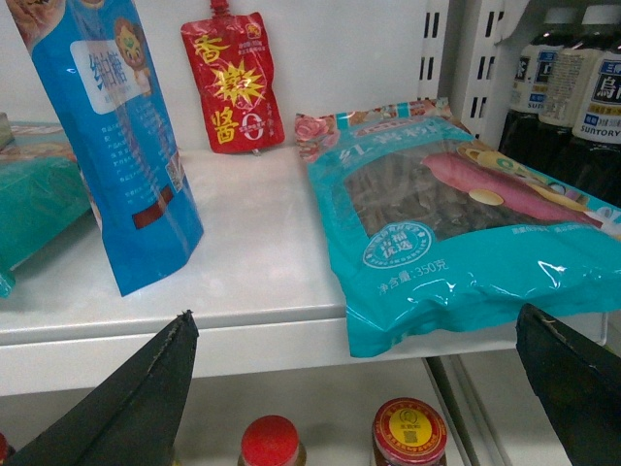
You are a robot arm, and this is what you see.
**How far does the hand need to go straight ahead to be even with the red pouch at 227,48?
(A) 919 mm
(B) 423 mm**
(B) 423 mm

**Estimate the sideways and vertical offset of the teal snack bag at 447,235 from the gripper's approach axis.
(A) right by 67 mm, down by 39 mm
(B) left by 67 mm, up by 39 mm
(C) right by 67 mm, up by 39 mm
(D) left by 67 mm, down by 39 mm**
(A) right by 67 mm, down by 39 mm

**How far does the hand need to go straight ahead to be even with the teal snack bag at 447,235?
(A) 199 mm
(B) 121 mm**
(B) 121 mm

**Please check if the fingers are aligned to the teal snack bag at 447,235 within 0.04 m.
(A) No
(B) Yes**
(A) No

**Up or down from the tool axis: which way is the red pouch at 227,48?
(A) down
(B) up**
(B) up

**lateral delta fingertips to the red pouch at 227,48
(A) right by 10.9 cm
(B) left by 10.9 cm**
(B) left by 10.9 cm

